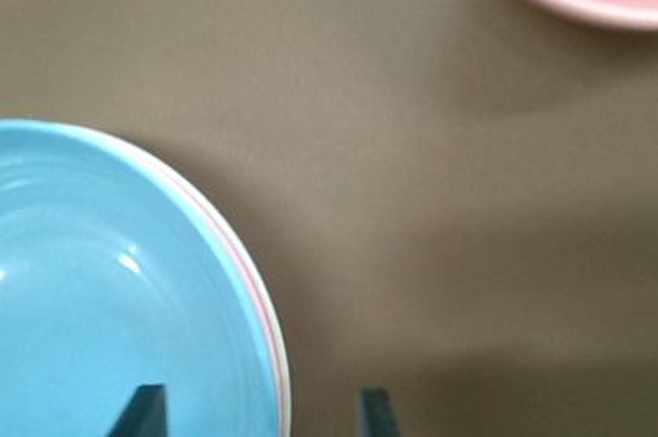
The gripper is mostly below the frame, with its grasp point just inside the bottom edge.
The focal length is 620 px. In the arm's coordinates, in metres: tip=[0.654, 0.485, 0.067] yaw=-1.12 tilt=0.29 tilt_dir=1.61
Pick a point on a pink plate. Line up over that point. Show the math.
Pink plate: pixel (265, 320)
Spot straight below the gripper: (323, 357)
Offset right in the image ≈ -0.013 m
Offset up in the image ≈ 0.020 m
Image right, in the arm's axes = (cos(yaw), sin(yaw)) = (cos(-1.12), sin(-1.12)) = (0.436, -0.900)
Image up, in the arm's axes = (-sin(yaw), cos(yaw)) = (0.900, 0.436)
Move = offset right × image right + offset up × image up = -0.013 × (0.436, -0.900) + 0.020 × (0.900, 0.436) = (0.012, 0.020) m
Goal = tip + move = (0.654, 0.485) + (0.012, 0.020) = (0.666, 0.505) m
Length of the move = √(0.012² + 0.020²) = 0.023 m
Already lined up (within 0.02 m)? 0.023 ≥ 0.02, so no
